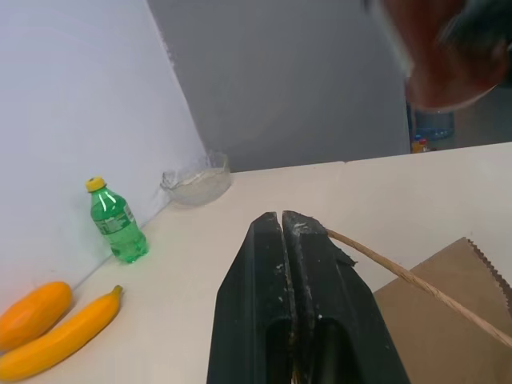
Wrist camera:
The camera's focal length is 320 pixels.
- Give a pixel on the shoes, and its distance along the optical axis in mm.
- No shoes in view
